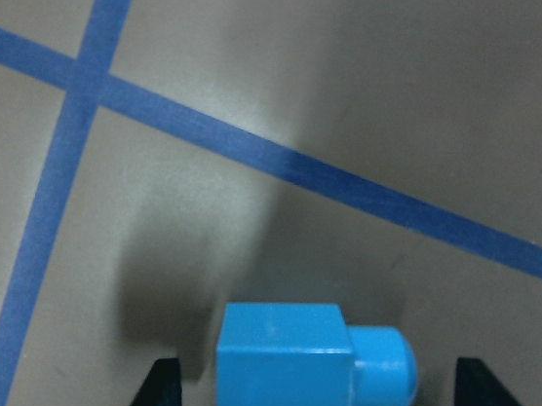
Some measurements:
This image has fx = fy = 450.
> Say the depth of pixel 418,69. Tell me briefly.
The distance from the camera to pixel 418,69 is 13.4 centimetres.
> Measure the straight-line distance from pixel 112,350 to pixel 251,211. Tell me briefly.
Measured in 3D, the distance from pixel 112,350 to pixel 251,211 is 6.6 centimetres.
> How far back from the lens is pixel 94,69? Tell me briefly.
Seen from the camera, pixel 94,69 lies at a depth of 13.4 centimetres.
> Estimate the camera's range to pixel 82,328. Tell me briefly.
Along the camera's viewing axis, pixel 82,328 is 15.0 centimetres out.
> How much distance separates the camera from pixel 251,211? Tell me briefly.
The distance from the camera to pixel 251,211 is 14.2 centimetres.
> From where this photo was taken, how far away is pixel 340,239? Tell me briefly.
Pixel 340,239 sits 14.4 centimetres from the camera.
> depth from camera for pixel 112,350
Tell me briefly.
The z-distance from the camera to pixel 112,350 is 15.1 centimetres.
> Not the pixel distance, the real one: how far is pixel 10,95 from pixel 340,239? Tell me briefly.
In the real scene, pixel 10,95 and pixel 340,239 are separated by 10.8 centimetres, point to point.
